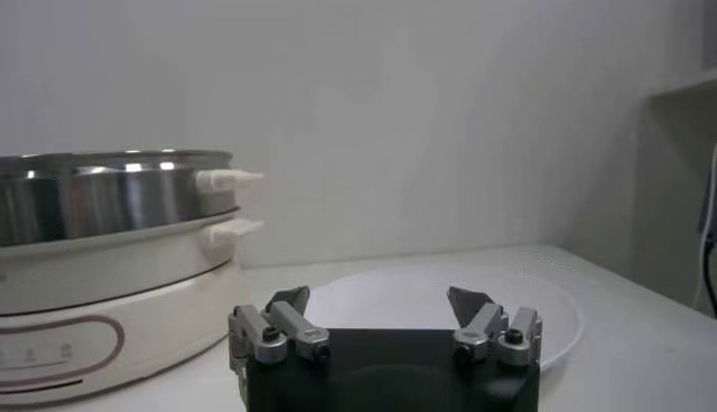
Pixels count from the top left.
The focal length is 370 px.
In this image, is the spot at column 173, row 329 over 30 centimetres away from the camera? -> Yes
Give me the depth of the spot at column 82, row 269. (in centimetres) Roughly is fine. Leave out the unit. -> 32
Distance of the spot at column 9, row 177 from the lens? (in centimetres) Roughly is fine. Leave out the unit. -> 30
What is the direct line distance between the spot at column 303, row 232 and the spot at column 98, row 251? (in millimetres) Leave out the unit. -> 450
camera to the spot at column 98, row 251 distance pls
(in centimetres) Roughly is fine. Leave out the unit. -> 32
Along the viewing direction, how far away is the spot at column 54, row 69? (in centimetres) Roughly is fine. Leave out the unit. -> 73
